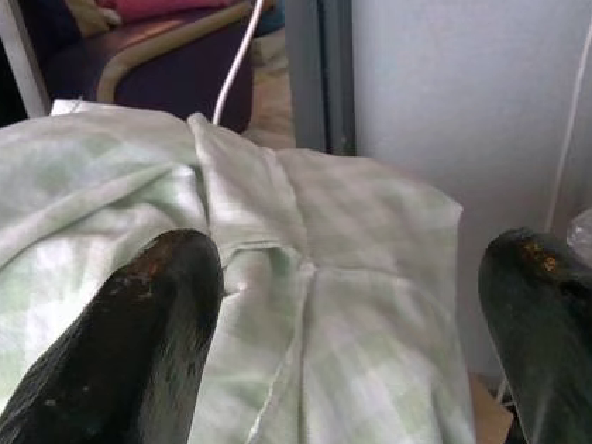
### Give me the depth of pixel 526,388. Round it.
9 cm

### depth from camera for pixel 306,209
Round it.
28 cm

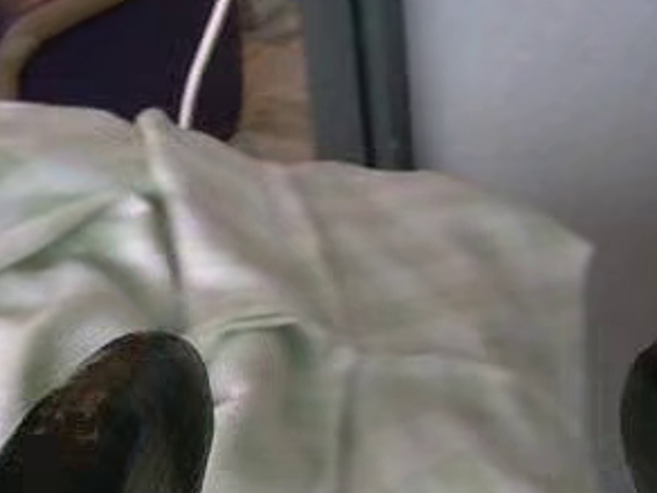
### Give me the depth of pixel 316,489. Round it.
21 cm

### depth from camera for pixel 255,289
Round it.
24 cm

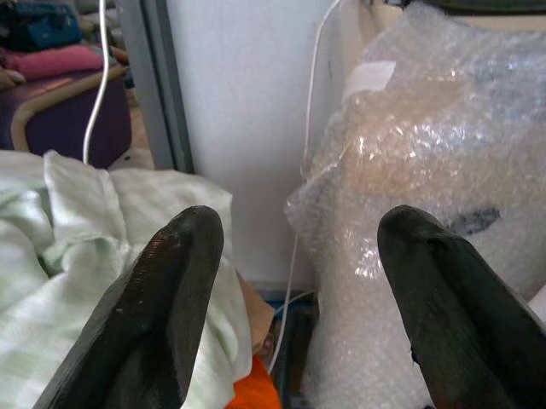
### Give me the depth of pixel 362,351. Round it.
33 cm

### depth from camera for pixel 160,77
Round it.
73 cm

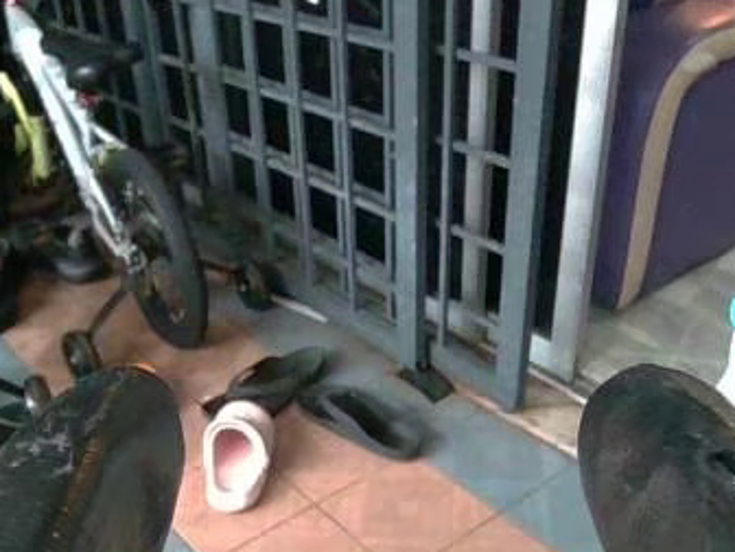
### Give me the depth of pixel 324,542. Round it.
115 cm

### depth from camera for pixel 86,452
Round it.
7 cm

